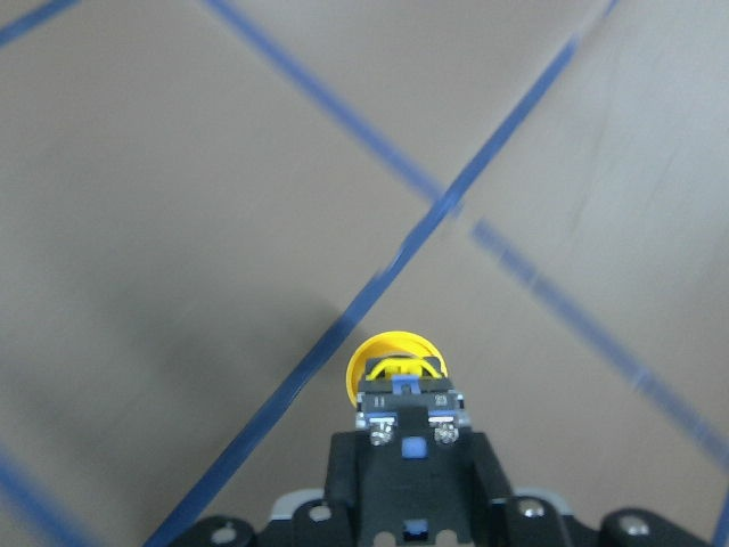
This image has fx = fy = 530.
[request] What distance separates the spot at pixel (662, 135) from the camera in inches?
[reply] 17.1 inches.
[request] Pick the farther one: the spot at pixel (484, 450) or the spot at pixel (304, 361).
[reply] The spot at pixel (304, 361).
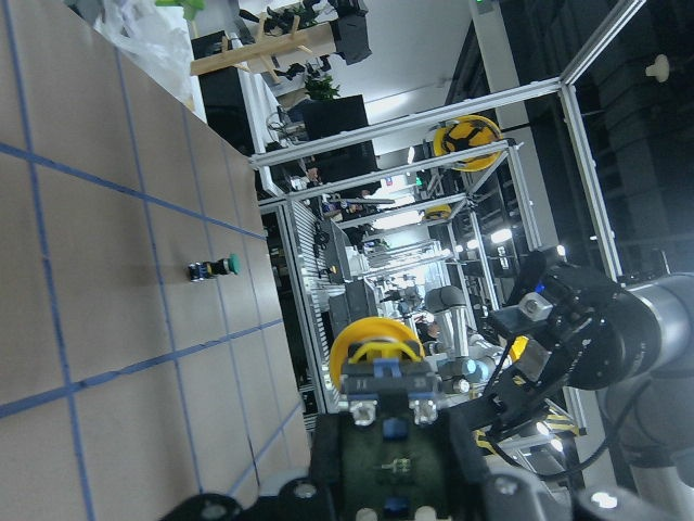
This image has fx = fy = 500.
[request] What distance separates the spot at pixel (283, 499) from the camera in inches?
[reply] 4.1 inches.
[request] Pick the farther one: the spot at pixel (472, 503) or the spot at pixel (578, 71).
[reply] The spot at pixel (578, 71).
